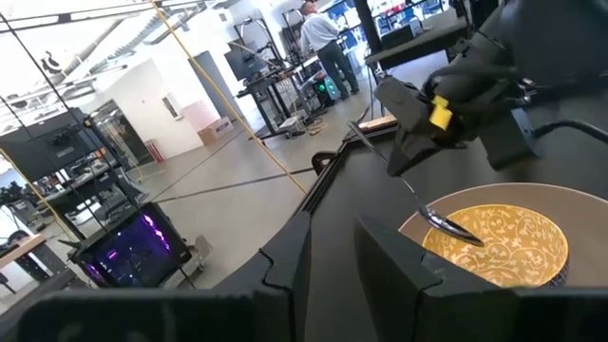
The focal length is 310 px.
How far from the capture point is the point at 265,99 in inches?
203.14

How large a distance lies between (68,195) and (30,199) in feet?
3.017

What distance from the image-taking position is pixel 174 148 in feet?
20.304

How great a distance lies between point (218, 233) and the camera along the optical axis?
2903 millimetres

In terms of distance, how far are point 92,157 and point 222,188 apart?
168.7cm

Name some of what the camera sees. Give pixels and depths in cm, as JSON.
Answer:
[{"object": "smaller yellow dish", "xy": [502, 245], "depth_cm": 31.4}]

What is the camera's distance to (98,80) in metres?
5.504

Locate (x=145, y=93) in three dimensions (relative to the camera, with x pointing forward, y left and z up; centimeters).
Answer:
(581.7, 305.7, 152.7)

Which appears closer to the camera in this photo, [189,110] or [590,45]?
[590,45]

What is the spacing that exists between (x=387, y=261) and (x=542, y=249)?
0.985ft

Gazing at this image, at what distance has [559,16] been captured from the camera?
0.613ft

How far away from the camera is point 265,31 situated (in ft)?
16.304

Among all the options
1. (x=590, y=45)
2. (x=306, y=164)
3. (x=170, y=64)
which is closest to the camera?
(x=590, y=45)

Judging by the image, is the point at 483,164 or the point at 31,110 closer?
the point at 483,164

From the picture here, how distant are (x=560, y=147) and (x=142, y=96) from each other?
21.578 feet

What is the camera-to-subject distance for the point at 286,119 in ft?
17.218

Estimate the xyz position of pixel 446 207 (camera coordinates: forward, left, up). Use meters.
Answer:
(0.377, -0.172, -0.042)

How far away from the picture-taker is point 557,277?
242 mm
